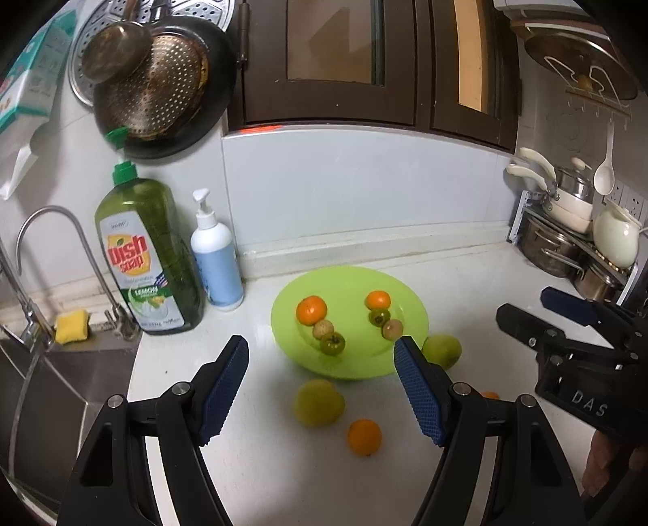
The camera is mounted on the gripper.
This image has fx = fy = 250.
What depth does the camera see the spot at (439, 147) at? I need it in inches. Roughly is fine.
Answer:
16in, roughly.
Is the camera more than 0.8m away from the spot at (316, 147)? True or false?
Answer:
false
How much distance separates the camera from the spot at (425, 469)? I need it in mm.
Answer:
About 175mm.
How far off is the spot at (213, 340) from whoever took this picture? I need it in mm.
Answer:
About 320mm.
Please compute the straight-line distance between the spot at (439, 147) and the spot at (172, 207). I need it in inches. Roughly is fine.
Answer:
About 18in.
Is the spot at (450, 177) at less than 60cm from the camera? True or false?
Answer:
true
